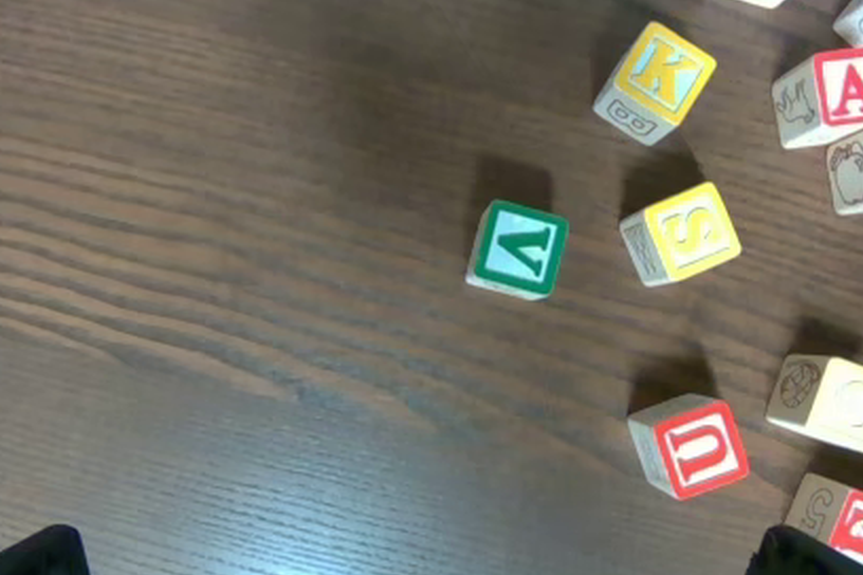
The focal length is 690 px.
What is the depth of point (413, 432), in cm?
28.5
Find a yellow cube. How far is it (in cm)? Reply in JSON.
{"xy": [677, 231], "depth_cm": 25.9}
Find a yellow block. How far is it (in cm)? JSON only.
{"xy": [669, 68], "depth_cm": 26.0}
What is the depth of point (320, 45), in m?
0.288
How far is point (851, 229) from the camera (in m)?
0.291
